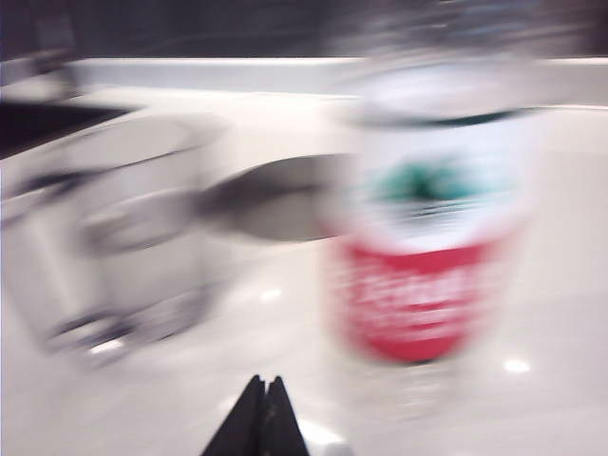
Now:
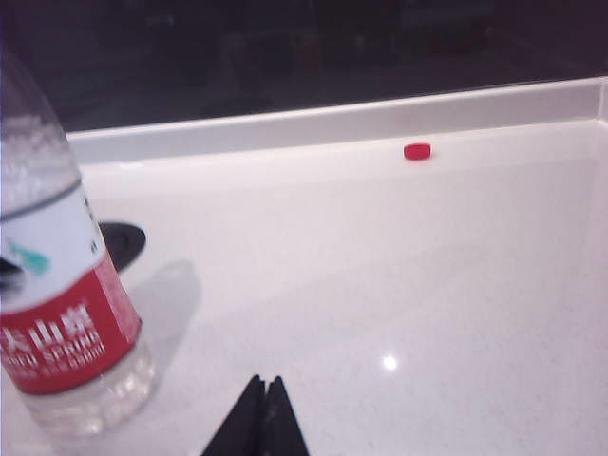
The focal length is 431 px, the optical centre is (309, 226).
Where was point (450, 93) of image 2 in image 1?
out of view
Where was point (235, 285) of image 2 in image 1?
[528, 276]
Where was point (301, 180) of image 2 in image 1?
[569, 156]
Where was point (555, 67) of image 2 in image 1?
out of view
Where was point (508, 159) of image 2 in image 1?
out of view
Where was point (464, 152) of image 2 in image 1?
out of view
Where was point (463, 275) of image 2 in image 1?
out of view
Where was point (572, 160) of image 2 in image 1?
out of view
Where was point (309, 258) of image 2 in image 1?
out of view
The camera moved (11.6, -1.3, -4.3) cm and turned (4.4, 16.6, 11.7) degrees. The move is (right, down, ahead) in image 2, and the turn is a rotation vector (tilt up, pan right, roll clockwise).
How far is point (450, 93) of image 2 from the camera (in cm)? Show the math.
Match in image 1: out of view, so can't triangulate
Estimated depth ≈ 62.3 cm
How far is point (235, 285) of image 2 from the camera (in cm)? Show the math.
Match in image 1: (528, 276)
Lens distortion: small
Corrected for the turn = (528, 276) rotated by (-4.4, -16.6, -11.7) degrees = (397, 274)
Shift in x = 397 - 235 = 162 px
Pixels from centre = 397 - 309 = 88 px
Depth = (focal length × move right - pixels from centre × move ahead) / shift = (431 × 11.6 - 88 × (-4.3)) / 162 = (4999.6 - (-378.4)) / 162 = 5378 / 162 = 33.2 cm
